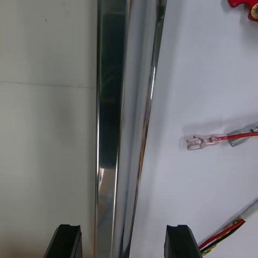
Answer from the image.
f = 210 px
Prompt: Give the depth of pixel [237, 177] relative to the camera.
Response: That's 13.6 cm.

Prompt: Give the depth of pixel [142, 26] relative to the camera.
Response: That's 9.6 cm.

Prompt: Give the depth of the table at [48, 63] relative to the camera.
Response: That's 11.2 cm.

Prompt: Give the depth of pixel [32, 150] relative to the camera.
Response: That's 13.7 cm.

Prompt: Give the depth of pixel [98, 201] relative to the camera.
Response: That's 11.1 cm.

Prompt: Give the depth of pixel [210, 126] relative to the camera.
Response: That's 12.2 cm.

